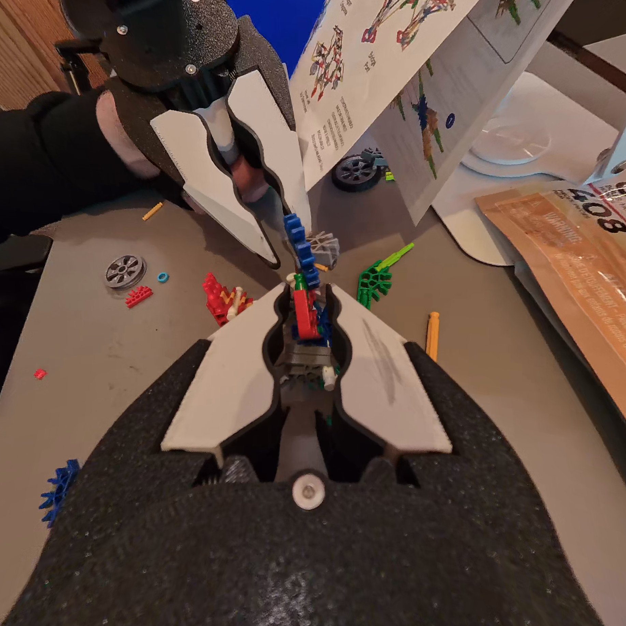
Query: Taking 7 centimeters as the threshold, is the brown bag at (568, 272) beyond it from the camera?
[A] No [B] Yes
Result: B
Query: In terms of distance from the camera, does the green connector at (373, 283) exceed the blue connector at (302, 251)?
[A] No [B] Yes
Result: B
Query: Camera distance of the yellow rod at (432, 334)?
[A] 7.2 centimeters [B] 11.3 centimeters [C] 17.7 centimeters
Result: C
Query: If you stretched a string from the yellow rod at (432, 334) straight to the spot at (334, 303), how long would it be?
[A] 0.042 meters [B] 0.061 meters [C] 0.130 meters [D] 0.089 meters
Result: D
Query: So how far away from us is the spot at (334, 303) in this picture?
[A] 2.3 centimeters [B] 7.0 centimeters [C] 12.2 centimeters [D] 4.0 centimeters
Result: C
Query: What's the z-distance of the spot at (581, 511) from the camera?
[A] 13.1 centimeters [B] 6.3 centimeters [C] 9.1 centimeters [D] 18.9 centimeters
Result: A
